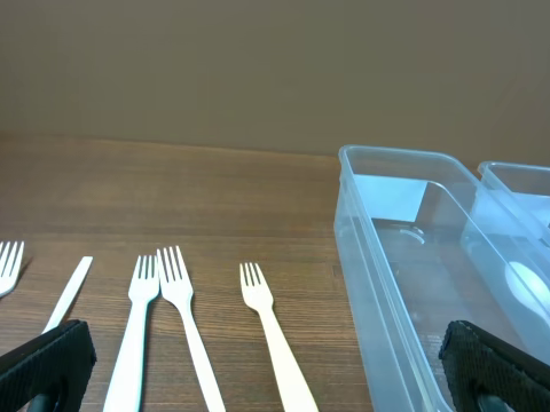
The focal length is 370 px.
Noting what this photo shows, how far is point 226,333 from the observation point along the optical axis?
0.998 feet

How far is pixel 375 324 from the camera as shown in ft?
0.847

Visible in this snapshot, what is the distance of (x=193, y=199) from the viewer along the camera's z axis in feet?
1.557

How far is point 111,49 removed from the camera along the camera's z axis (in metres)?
0.536

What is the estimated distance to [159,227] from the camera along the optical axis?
418 millimetres

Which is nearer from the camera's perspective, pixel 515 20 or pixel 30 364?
pixel 30 364

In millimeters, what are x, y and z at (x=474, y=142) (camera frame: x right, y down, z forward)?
(336, -107, 625)

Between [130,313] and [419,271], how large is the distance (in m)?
0.287

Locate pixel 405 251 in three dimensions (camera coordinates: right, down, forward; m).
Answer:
(0.146, 0.051, 0.420)

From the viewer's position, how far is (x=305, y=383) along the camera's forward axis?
10.65 inches

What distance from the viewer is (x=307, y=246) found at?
41.4cm

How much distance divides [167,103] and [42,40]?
192 millimetres

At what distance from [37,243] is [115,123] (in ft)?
0.919

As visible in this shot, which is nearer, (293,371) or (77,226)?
(293,371)

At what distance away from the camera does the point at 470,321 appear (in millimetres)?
339

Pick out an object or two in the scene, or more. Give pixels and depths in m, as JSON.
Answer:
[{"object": "forks", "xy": [139, 316], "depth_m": 0.307}, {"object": "empty container", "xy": [385, 218], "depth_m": 0.454}]

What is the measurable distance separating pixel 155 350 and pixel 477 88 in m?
0.580

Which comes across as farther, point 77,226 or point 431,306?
point 77,226
